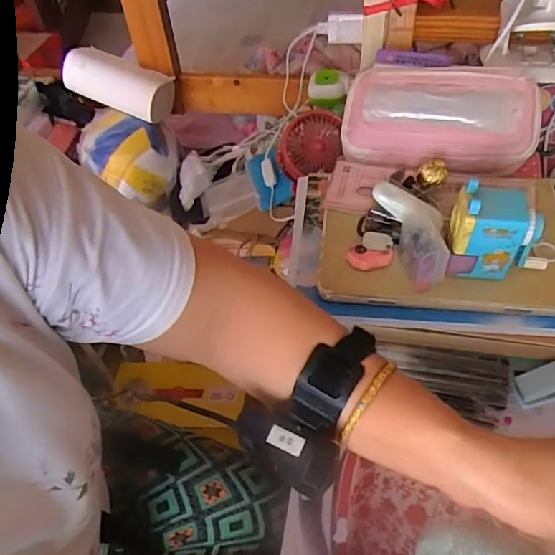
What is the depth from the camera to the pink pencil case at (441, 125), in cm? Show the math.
Opposite edges: (344, 109), (540, 127)
Physical span across the view ≈ 22.5 cm
Span in the image = √((540 − 344)² + (127 − 109)²) = 197 px
Focal length ≈ 490 px
Depth = focal length × physical span / span in the image = 490 × 22.5 / 197 = 56.0 cm
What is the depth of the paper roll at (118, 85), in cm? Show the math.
Opposite edges: (63, 62), (173, 105)
Physical span across the view ≈ 22.7 cm
Span in the image = √((173 − 63)² + (105 − 62)²) = 118 px
Depth = focal length × physical span / span in the image = 490 × 22.7 / 118 = 94.3 cm
